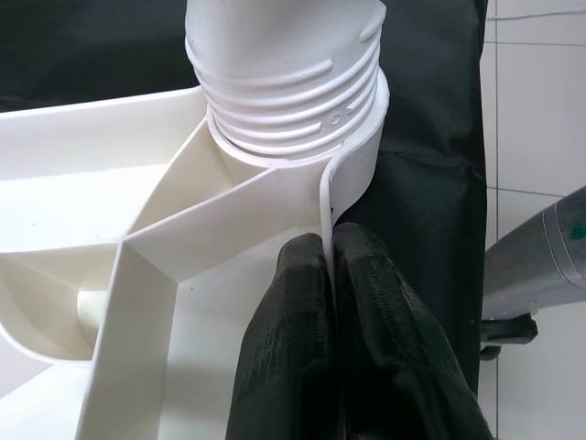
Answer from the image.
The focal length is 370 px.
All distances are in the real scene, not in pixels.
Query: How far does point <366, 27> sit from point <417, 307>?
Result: 6.8 centimetres
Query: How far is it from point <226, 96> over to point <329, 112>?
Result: 2.9 centimetres
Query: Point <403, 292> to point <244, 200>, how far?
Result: 6.7 centimetres
